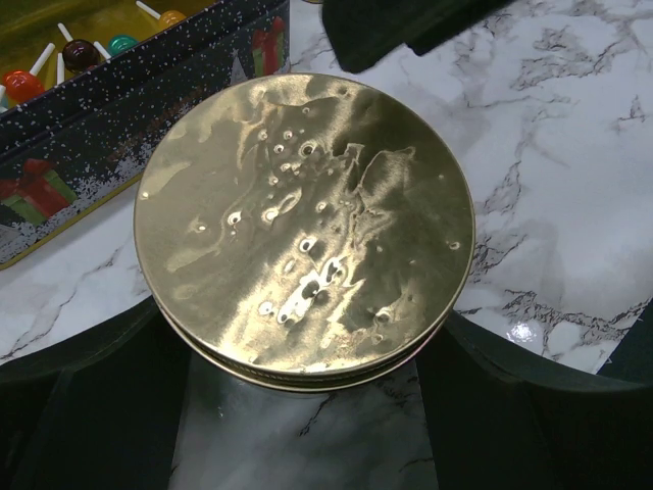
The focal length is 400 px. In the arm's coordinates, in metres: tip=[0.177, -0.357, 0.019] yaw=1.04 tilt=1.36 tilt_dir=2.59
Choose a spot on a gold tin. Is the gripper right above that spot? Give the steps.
Gold tin: pixel (304, 213)
Going straight down, the gripper lands at: (312, 300)
Error right in the picture ≈ -0.004 m
Error up in the picture ≈ -0.001 m
Picture right, in the arm's axes = (cos(yaw), sin(yaw)) = (cos(1.04), sin(1.04)) = (0.506, 0.862)
Picture up, in the arm's axes = (-sin(yaw), cos(yaw)) = (-0.862, 0.506)
Move = error right * picture right + error up * picture up = -0.004 * (0.506, 0.862) + (-0.001) * (-0.862, 0.506) = (-0.001, -0.004) m
Target = tip + move = (0.177, -0.357) + (-0.001, -0.004) = (0.176, -0.361) m
Length of the move = sqrt((-0.001)^2 + (-0.004)^2) = 0.004 m
Lined up (within 0.02 m)? 0.004 < 0.02, so yes
